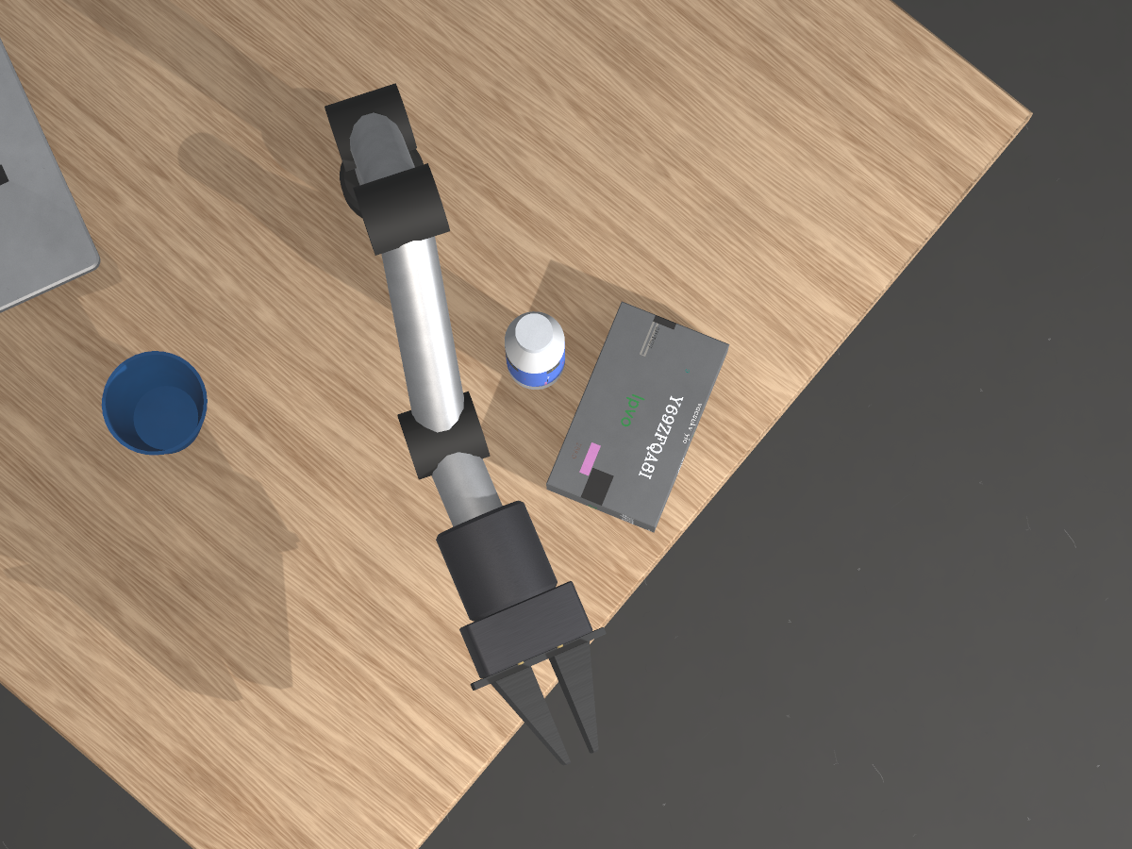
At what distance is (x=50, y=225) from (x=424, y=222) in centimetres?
45.1

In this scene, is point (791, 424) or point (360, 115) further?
point (791, 424)

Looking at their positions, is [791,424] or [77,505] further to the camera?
[791,424]

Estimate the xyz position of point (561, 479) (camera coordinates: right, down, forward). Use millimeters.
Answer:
(-3, 45, 2639)

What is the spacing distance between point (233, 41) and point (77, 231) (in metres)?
0.211

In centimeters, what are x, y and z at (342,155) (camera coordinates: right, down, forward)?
(-17.4, -21.0, 250.8)

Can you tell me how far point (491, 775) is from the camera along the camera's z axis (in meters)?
3.312

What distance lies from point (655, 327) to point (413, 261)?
1.027 ft

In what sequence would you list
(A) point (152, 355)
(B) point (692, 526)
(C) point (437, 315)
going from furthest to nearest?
(B) point (692, 526) > (A) point (152, 355) > (C) point (437, 315)

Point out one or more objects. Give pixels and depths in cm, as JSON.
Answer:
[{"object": "box", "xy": [637, 417], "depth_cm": 264.8}]

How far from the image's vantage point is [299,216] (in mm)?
2713

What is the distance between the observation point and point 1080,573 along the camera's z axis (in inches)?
131.68

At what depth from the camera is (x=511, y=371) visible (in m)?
2.657

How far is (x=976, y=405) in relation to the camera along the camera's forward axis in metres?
3.373

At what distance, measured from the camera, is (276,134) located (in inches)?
107.26

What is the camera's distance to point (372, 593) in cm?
266.1

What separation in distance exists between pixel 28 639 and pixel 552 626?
0.460m

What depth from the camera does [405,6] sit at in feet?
8.997
